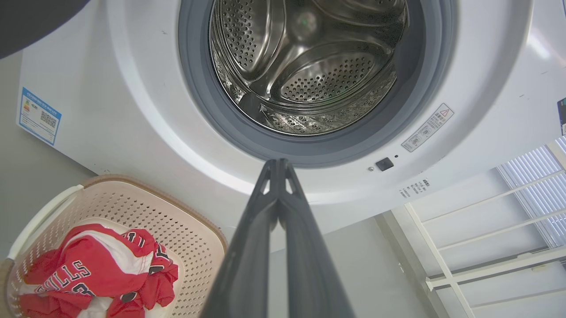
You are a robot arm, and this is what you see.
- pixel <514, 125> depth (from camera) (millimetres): 281
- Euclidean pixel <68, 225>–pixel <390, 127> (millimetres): 555
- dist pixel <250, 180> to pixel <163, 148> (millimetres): 166
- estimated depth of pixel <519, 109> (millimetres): 267
